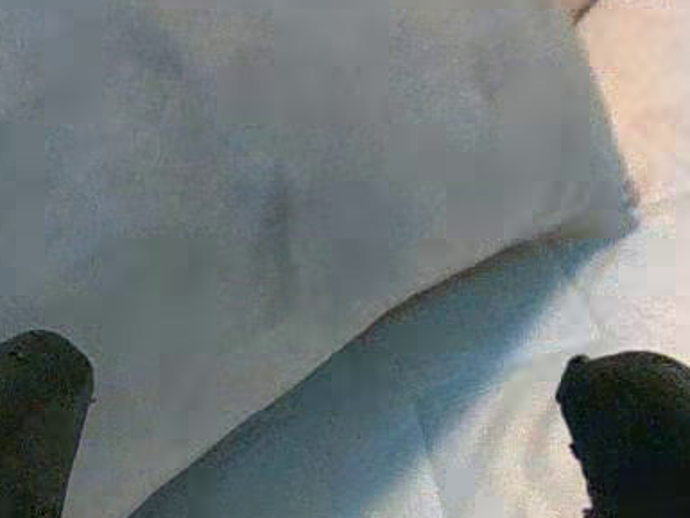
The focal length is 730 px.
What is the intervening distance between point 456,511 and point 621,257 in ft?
0.535

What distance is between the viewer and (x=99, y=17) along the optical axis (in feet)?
0.567

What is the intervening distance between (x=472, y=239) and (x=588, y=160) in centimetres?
8.5

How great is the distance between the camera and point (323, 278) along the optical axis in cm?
23.5

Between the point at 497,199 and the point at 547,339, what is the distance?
0.082 meters

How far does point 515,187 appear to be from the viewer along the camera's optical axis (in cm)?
29.7

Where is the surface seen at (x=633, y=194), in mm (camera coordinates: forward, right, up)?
(410, 152, 33)

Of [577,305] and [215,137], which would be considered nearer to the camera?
[215,137]

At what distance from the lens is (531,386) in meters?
0.317

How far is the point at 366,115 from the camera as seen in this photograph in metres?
0.238

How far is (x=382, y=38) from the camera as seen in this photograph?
24.3 cm

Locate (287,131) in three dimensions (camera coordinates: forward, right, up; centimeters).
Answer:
(21.6, -1.7, 3.6)

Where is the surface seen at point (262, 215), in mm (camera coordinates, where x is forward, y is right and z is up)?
(212, -24, 12)

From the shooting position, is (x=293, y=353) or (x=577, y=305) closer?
(x=293, y=353)

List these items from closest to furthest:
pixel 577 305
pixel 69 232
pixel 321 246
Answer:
pixel 69 232 → pixel 321 246 → pixel 577 305

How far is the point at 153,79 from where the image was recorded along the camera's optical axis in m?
0.184

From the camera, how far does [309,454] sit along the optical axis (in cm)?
31.8

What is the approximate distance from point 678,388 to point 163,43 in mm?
147

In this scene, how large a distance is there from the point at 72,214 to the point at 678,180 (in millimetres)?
341

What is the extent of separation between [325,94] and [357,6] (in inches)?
1.29

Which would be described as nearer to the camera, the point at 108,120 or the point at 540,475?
the point at 108,120

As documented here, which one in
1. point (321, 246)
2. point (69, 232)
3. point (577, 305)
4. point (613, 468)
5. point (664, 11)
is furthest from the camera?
point (664, 11)

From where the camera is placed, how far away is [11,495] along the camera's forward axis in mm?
69
